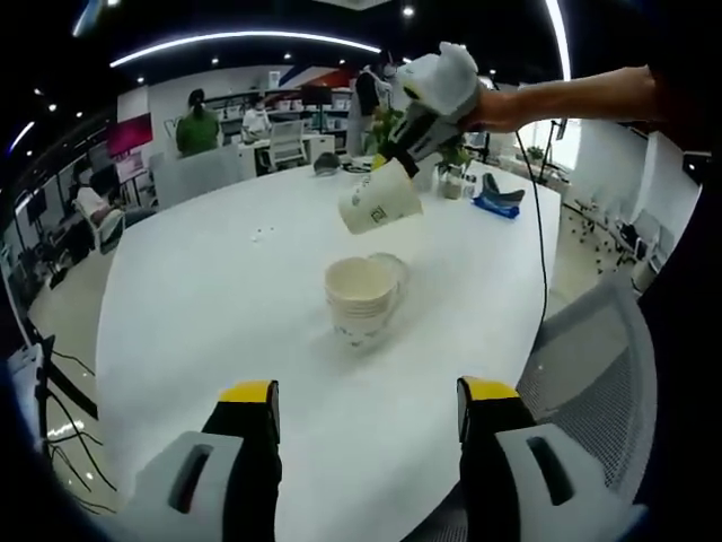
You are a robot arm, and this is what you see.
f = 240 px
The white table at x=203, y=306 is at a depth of 337 mm.
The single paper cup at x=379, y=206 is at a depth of 265 mm.
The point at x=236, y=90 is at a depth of 2982 mm.
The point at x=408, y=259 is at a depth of 478 mm.
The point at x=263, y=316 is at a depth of 335 mm.
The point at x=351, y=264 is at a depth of 275 mm.
